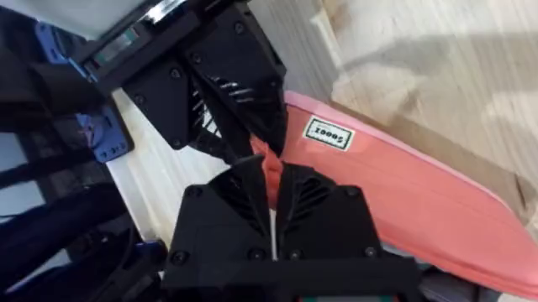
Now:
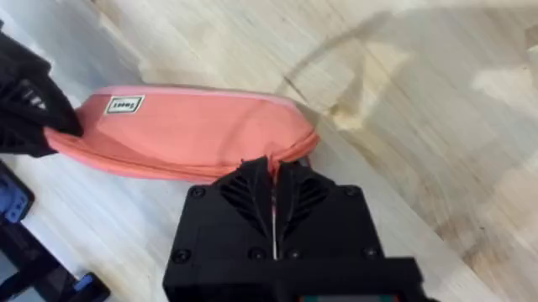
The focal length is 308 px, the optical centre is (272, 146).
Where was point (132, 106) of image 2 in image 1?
[340, 140]
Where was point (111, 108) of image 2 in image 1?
[311, 132]
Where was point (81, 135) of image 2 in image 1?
[279, 155]
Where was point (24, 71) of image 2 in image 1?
[279, 84]
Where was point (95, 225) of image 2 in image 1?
hidden
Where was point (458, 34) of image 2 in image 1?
out of view
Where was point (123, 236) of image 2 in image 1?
hidden
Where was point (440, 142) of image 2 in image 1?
out of view
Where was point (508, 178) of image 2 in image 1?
out of view
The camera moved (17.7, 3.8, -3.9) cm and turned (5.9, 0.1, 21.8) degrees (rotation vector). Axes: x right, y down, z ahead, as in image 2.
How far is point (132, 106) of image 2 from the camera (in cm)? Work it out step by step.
Same point in image 1: (340, 140)
Lens distortion: small
Corrected for the turn = (340, 140) rotated by (-5.9, -0.1, -21.8) degrees = (338, 146)
Parallax in x = 338 - 132 = 206 px
Pixels from centre = 338 - 272 = 66 px
Depth = (focal length × move right - pixels from centre × move ahead) / parallax = (308 × 17.7 - 66 × (-3.9)) / 206 = (5451.6 - (-257.4)) / 206 = 5709 / 206 = 27.7 cm
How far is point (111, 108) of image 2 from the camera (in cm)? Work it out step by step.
Same point in image 1: (311, 132)
Lens distortion: small
Corrected for the turn = (311, 132) rotated by (-5.9, -0.1, -21.8) degrees = (308, 150)
Parallax in x = 308 - 111 = 197 px
Pixels from centre = 308 - 272 = 36 px
Depth = (focal length × move right - pixels from centre × move ahead) / parallax = (308 × 17.7 - 36 × (-3.9)) / 197 = (5451.6 - (-140.4)) / 197 = 5592 / 197 = 28.4 cm
